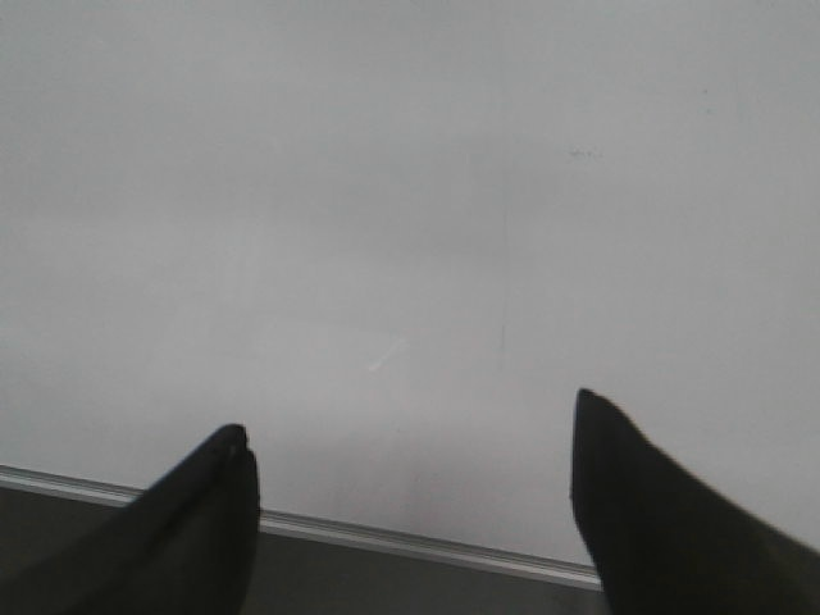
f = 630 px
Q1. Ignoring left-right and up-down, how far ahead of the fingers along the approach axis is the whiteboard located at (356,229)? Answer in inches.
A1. 7.9 in

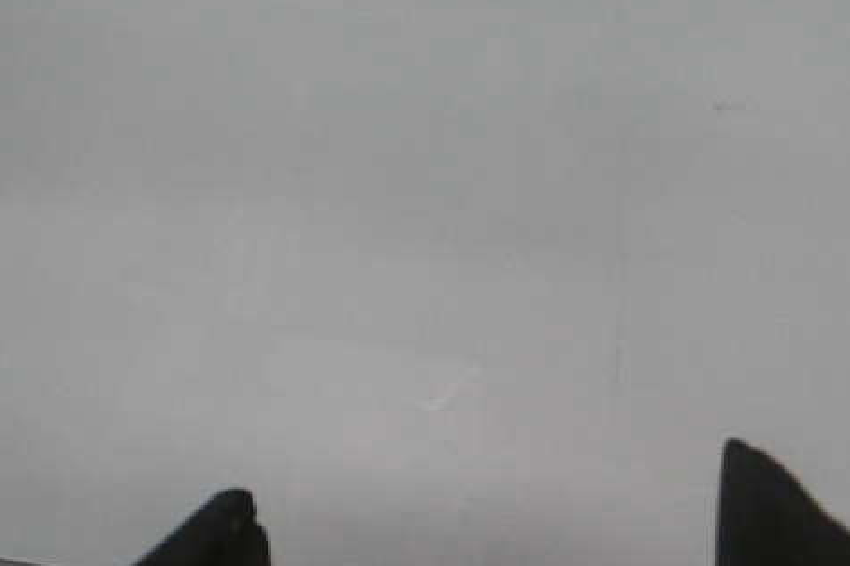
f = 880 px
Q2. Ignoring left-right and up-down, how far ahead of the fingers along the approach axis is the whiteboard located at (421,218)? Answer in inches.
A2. 7.8 in

